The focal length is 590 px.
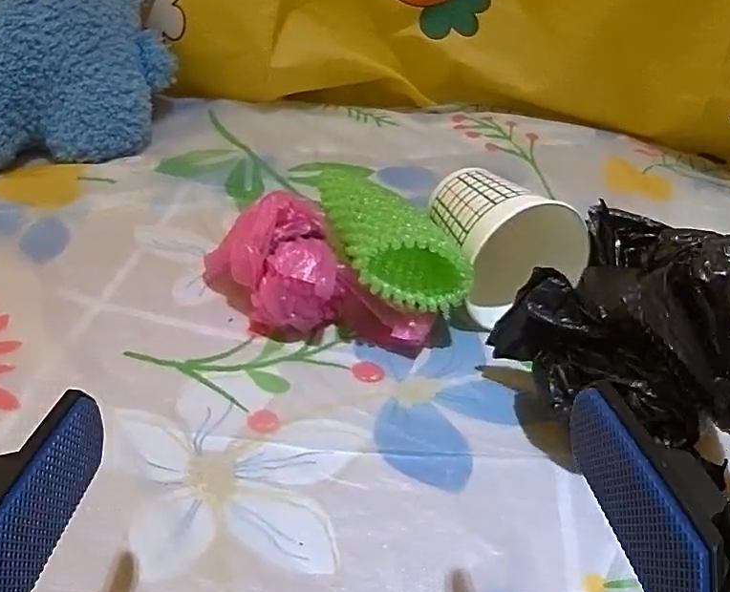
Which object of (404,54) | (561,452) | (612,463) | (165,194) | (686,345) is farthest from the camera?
(404,54)

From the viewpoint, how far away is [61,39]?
32.4cm

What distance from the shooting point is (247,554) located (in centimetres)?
17.1

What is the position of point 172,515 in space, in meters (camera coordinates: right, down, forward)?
(-0.063, 0.074, 0.177)

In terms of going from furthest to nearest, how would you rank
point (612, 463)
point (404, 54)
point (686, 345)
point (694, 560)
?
point (404, 54) → point (686, 345) → point (612, 463) → point (694, 560)

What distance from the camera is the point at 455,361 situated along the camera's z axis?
260 mm

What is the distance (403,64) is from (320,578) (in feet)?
1.450

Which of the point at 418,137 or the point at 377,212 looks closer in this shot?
the point at 377,212

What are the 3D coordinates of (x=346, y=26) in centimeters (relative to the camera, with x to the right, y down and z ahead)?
(-1.4, -22.4, 44.9)

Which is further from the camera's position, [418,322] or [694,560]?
[418,322]

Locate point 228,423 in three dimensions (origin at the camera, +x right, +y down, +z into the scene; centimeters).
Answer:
(-5.1, 4.9, 21.4)

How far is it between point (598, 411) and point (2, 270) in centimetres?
27.7

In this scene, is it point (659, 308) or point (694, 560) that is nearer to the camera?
point (694, 560)

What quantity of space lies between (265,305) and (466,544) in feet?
0.413

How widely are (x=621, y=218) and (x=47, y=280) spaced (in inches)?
11.16

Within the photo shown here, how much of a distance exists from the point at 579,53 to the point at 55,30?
409 mm

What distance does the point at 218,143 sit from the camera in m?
0.387

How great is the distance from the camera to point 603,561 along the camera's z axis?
179mm

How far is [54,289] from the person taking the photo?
254mm

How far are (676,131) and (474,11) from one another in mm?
211

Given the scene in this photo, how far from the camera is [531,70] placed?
46.5 centimetres

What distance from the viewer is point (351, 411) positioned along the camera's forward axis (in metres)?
0.229

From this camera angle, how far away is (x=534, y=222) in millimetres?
255
